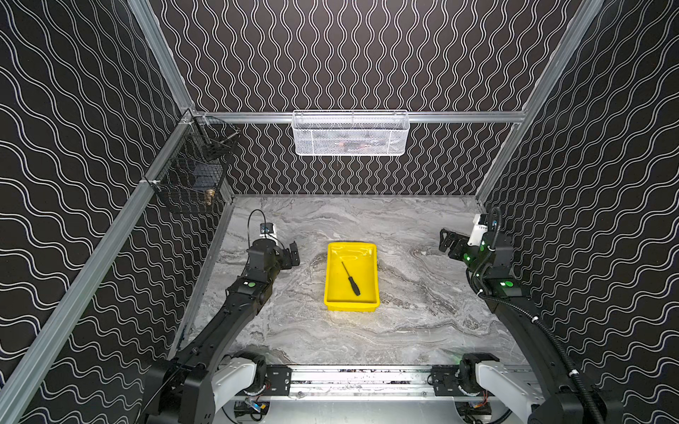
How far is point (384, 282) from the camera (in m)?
0.959
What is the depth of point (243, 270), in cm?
65.7
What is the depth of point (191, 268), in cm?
97.2
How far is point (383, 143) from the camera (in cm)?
98.1
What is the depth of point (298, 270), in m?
0.994
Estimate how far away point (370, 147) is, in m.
0.913
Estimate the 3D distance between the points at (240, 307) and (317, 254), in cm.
50.2
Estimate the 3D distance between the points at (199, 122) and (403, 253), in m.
0.895
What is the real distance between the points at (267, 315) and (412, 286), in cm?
51.3
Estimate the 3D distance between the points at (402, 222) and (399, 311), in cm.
39.2
